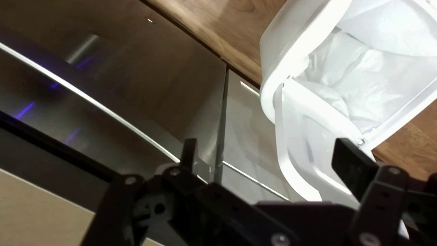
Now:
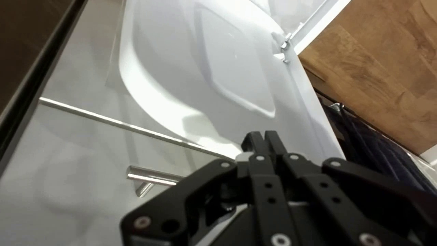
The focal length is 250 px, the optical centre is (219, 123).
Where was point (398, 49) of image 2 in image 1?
out of view
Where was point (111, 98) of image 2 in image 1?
[250, 164]
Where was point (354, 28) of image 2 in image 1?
[425, 125]
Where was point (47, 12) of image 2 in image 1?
[213, 109]
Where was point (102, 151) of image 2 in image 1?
[252, 194]
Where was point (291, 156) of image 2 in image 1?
on the gripper
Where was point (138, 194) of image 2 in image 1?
hidden
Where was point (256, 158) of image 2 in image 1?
on the gripper
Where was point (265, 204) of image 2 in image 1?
on the gripper
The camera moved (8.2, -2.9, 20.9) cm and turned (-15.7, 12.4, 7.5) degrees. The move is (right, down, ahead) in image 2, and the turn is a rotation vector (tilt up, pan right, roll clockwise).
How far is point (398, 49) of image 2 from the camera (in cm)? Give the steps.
Same point in image 1: out of view, so can't triangulate
Estimated depth ~ 119.6 cm
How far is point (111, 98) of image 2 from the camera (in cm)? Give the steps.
Same point in image 1: (250, 164)
Lens distortion: small
Without the rotation = (250, 164) rotated by (15.7, -12.4, -7.5) degrees = (196, 94)
Parallax in x = 196 - 111 = 85 px
Pixels from centre = 196 - 219 = -23 px
Depth = (focal length * move right - pixels from centre * move ahead) / parallax = (250 * 8.2 - (-23) * 20.9) / 85 = (2050 - (-480.7)) / 85 = 2530.7 / 85 = 29.8 cm
